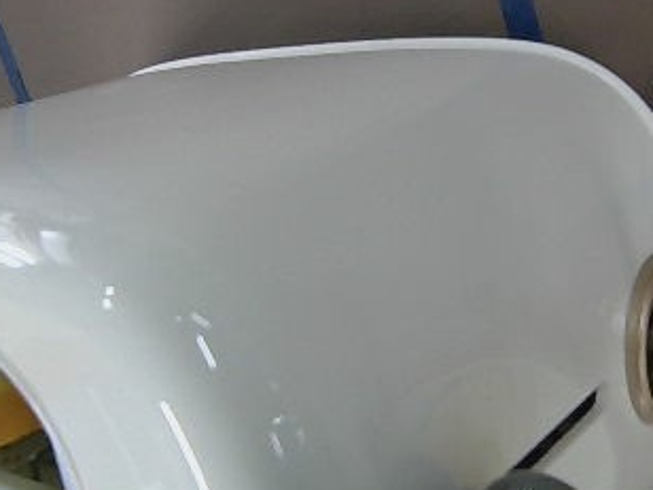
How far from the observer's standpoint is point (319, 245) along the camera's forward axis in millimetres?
162

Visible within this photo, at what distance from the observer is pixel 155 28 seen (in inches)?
14.08

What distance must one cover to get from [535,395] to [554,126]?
63 mm

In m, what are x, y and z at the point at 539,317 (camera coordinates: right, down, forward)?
(0.040, 0.014, 0.183)

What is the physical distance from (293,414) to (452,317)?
3.8 centimetres

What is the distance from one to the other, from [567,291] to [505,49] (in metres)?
0.07

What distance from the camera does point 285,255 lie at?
6.22 inches

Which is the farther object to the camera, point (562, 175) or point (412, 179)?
point (562, 175)

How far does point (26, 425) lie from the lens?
7.55 inches

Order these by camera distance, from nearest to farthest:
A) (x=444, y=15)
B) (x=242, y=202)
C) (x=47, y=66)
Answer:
(x=242, y=202)
(x=444, y=15)
(x=47, y=66)

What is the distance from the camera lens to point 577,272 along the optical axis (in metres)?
0.20

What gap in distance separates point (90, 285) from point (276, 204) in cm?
3.3

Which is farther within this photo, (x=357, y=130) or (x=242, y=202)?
(x=357, y=130)

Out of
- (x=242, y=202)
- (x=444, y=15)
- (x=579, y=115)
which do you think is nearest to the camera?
(x=242, y=202)

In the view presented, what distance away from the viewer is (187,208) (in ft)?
0.53

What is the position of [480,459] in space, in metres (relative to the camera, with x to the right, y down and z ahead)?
(0.026, 0.036, 0.166)

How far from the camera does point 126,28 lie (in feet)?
1.21

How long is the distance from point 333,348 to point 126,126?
2.98 inches

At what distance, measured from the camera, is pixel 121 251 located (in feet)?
0.50

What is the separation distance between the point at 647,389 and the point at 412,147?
0.07 meters

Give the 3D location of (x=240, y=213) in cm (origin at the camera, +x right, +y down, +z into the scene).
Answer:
(-1.4, -0.5, 16.2)

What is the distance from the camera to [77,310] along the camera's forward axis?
0.15 meters

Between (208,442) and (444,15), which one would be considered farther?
(444,15)
